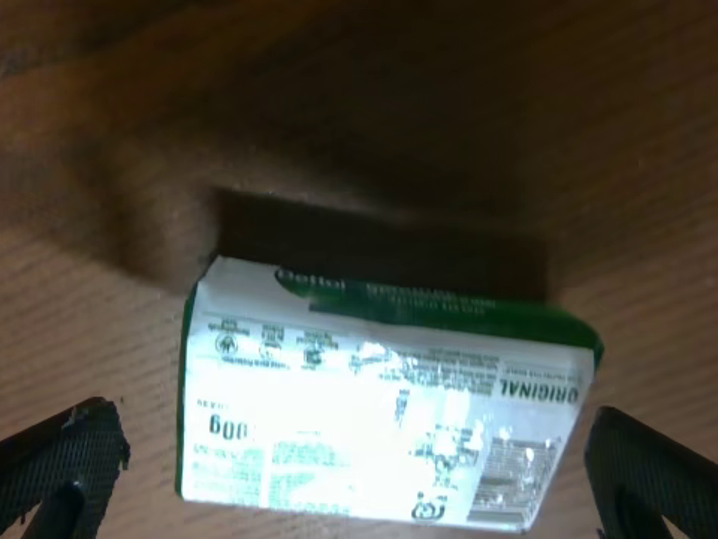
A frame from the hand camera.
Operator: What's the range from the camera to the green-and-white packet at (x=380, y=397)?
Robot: That's 4.0 in.
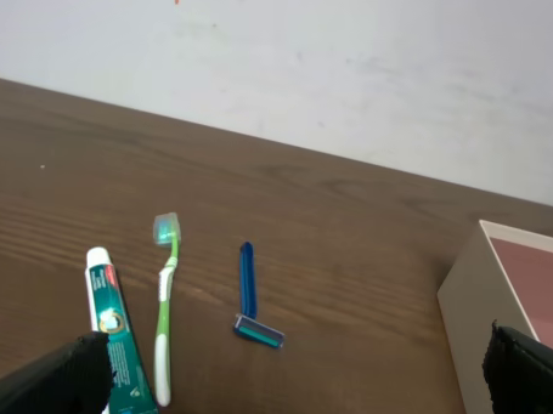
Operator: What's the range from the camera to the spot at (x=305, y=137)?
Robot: That's 24.1 in.
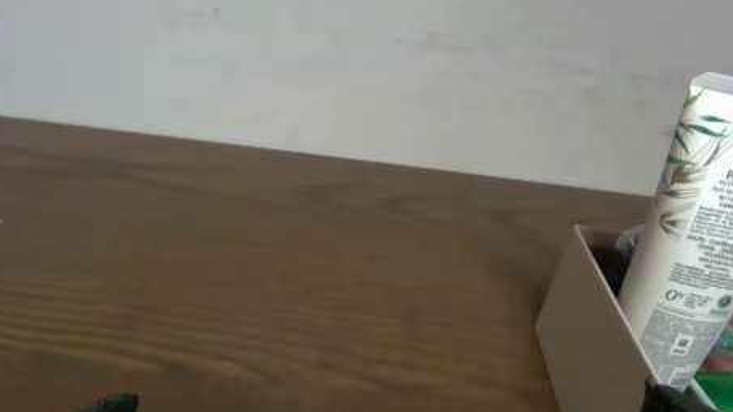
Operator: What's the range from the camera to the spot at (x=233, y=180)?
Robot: That's 21.1 in.
